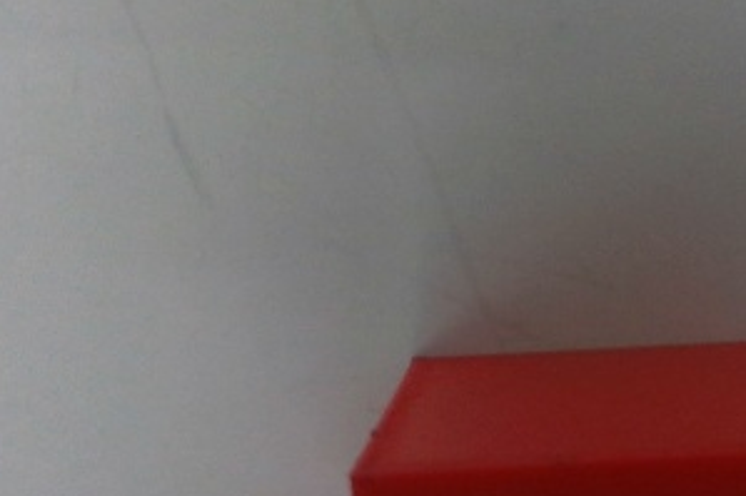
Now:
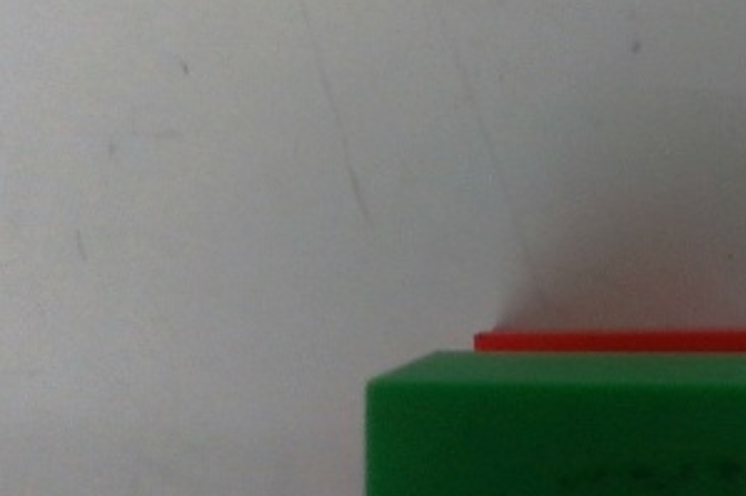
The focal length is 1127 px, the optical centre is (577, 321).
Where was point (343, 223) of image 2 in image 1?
[166, 201]
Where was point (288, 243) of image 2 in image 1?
[82, 236]
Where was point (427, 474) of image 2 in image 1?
moved
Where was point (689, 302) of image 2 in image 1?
[709, 302]
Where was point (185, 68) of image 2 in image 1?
out of view
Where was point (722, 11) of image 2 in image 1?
out of view
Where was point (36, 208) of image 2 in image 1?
out of view
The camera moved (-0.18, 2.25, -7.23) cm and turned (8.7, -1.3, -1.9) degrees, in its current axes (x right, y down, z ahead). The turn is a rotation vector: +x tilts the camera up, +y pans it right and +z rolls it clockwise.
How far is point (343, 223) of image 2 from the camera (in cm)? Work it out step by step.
Match in image 1: (166, 201)
Lens distortion: small
With the camera's turn undone = (166, 201) rotated by (-8.7, 1.3, 1.9) degrees = (198, 360)
Parallax in x = 198 - 343 = -145 px
Pixels from centre = 198 - 577 = -379 px
Depth = (focal length * move right - pixels from centre * move ahead) / parallax = (1127 * (-0.18) - (-379) * (-7.23)) / (-145) = (-202.86 - 2740.17) / (-145) = -2943.03 / (-145) = 20.3 cm
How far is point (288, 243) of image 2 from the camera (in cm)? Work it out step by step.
Match in image 1: (82, 236)
Lens distortion: small
With the camera's turn undone = (82, 236) rotated by (-8.7, 1.3, 1.9) degrees = (113, 392)
Parallax in x = 113 - 288 = -175 px
Pixels from centre = 113 - 577 = -464 px
Depth = (focal length * move right - pixels from centre * move ahead) / parallax = (1127 * (-0.18) - (-464) * (-7.23)) / (-175) = (-202.86 - 3354.72) / (-175) = -3557.58 / (-175) = 20.3 cm
